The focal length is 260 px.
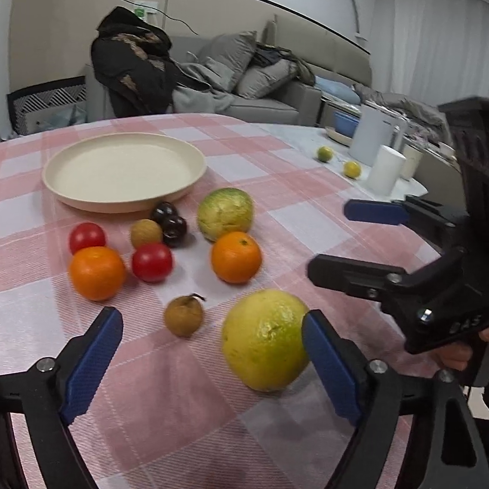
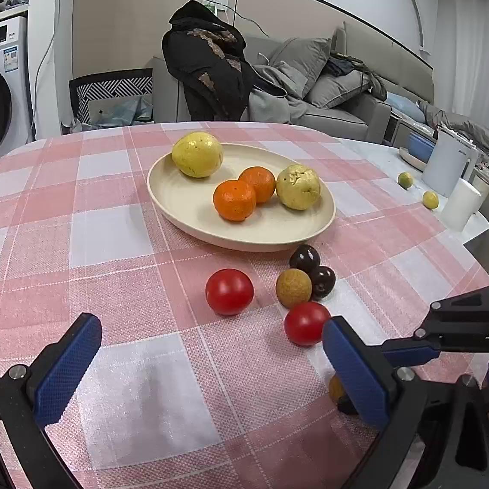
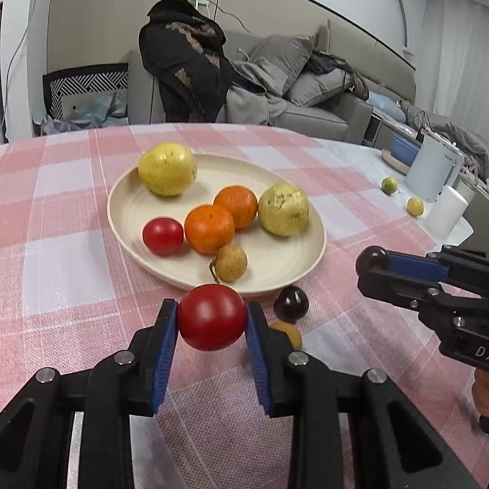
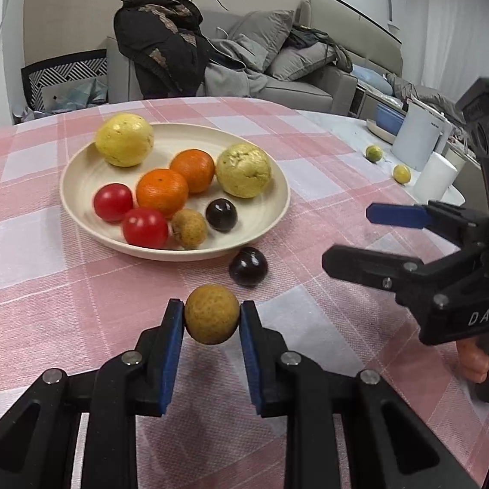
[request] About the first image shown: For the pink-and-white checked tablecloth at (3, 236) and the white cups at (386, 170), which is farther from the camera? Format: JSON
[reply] {"answer": "white cups"}
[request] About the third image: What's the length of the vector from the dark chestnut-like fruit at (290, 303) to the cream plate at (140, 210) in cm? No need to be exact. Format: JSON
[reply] {"answer_cm": 15}
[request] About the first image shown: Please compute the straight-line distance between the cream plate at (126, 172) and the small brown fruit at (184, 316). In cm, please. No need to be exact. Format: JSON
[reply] {"answer_cm": 23}
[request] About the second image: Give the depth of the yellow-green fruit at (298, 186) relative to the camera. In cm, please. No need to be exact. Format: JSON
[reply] {"answer_cm": 24}
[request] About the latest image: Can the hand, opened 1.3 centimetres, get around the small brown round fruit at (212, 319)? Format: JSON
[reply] {"answer": false}
